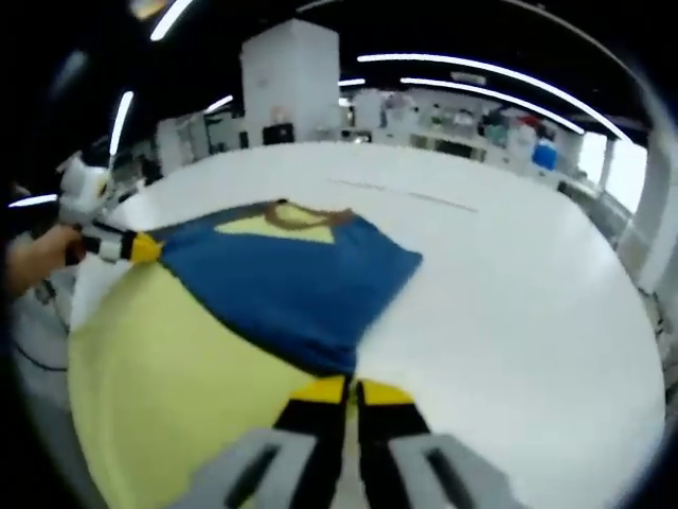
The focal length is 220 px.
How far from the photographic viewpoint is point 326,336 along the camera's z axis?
0.450 feet

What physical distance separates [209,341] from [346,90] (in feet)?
21.750

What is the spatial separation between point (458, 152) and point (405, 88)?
3752mm

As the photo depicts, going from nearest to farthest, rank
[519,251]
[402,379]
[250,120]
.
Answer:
1. [402,379]
2. [519,251]
3. [250,120]

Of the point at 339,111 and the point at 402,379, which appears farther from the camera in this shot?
the point at 339,111

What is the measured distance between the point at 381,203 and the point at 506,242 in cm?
19.6

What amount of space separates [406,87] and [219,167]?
6.196m

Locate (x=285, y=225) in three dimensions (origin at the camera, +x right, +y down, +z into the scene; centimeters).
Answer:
(-8.0, -6.3, 27.2)

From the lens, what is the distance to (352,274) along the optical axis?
0.189m

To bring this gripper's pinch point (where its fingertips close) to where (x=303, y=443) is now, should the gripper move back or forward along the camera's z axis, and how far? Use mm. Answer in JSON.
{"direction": "back", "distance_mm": 73}

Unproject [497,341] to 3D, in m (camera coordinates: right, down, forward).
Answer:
(0.113, 0.051, 0.136)

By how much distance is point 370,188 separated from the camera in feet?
1.266

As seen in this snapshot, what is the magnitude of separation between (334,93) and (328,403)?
140.51 inches

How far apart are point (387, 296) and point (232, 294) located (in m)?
0.131

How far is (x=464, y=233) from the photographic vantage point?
25.7 cm

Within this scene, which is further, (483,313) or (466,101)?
(466,101)

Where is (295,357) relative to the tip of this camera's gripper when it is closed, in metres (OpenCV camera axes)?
(-0.046, -0.001, 0.008)

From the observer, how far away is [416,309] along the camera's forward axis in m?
0.167

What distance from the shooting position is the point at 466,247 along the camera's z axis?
0.232 meters

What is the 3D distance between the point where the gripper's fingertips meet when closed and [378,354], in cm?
1.4

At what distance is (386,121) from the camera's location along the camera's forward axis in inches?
78.97

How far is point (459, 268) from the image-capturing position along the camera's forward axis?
20.3cm

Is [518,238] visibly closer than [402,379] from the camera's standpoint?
No

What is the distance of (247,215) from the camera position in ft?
1.012

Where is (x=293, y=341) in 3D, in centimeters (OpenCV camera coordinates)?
(-3.6, 4.4, 13.8)

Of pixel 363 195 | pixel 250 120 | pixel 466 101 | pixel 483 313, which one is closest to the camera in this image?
pixel 483 313

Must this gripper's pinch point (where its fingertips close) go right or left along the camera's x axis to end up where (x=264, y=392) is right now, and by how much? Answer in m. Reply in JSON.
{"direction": "left", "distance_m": 0.063}
